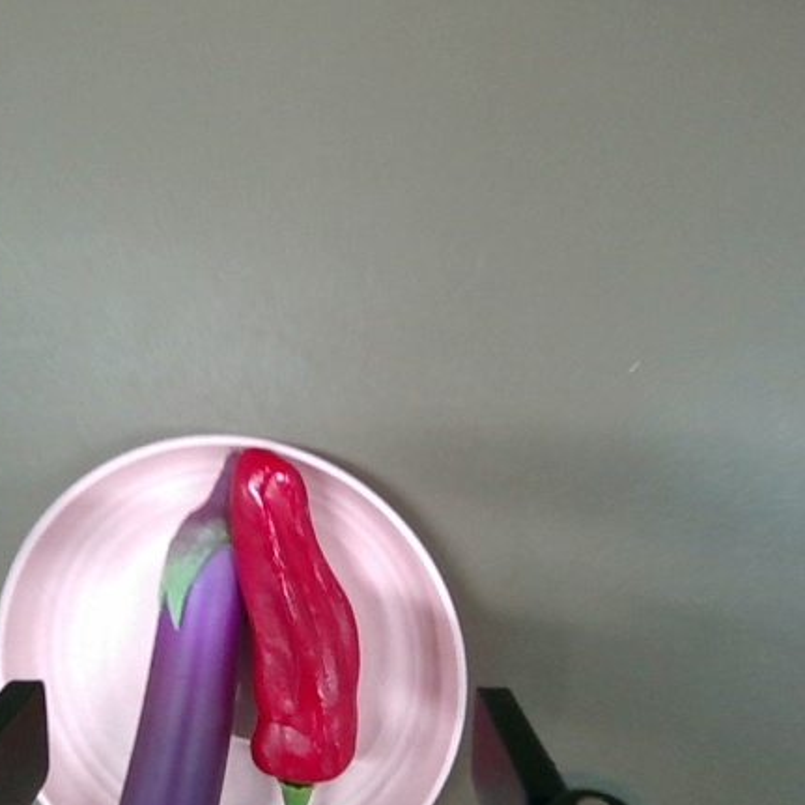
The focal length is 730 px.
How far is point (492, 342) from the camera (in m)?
0.30
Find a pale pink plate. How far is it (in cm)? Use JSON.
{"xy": [84, 615], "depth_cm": 32.5}
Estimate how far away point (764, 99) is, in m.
0.28
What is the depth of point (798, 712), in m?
0.29
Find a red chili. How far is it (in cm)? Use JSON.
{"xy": [292, 622], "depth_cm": 27.6}
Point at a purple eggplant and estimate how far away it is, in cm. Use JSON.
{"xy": [185, 727], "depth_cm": 27.4}
